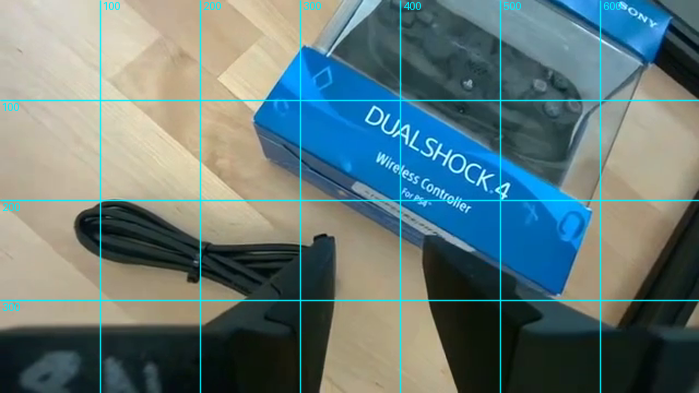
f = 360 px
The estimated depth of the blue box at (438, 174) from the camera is 172 mm.
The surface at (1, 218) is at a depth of 203 mm.
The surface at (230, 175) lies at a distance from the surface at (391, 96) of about 113 mm.
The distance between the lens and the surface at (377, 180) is 170 mm.
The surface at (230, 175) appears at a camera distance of 223 mm.
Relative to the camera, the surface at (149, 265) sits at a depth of 199 mm.
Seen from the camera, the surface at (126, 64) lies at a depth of 228 mm.
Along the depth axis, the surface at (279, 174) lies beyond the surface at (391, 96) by 50 mm.
